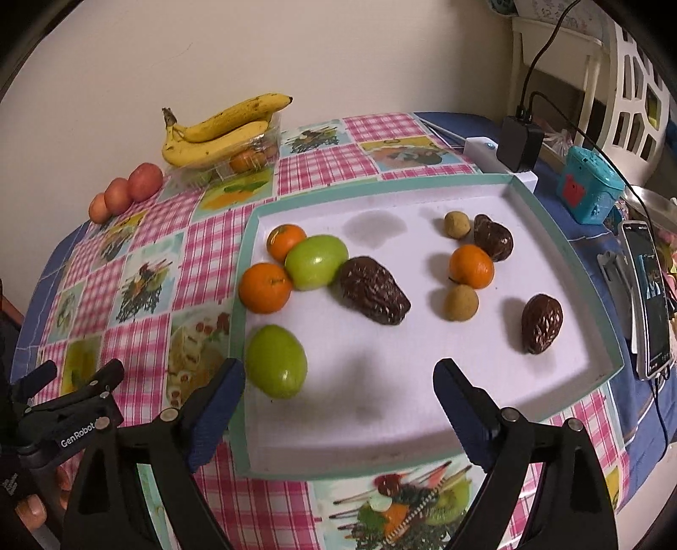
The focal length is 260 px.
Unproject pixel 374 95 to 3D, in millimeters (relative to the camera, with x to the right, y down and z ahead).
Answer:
(70, -367, 383)

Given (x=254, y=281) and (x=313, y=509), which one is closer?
(x=313, y=509)

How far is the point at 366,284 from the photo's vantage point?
0.17 metres

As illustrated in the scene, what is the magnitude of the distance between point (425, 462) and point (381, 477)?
35 millimetres

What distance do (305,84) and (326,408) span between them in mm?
489

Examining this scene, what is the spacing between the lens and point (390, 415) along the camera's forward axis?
147 mm

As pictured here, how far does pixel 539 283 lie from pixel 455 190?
0.413 feet

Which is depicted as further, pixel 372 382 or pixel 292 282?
pixel 292 282

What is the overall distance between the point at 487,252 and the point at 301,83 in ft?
1.38

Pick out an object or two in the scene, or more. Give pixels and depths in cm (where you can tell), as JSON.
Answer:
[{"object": "phone", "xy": [650, 296]}, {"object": "clear plastic box", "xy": [262, 148]}, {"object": "white power strip", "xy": [486, 154], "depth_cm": 26.1}, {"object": "table", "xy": [321, 140], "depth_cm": 37.2}, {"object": "blue toy box", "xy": [590, 186]}, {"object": "white tray", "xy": [562, 253]}]

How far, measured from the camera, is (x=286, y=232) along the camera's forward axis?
8.01 inches

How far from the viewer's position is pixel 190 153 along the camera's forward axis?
0.28 meters

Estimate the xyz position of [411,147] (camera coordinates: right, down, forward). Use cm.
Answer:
(10.7, -20.7, 32.4)

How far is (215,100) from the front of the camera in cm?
34.2

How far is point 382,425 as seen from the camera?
0.474ft

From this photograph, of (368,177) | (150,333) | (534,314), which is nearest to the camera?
(534,314)

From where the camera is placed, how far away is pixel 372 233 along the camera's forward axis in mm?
229

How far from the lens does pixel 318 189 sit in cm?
27.3
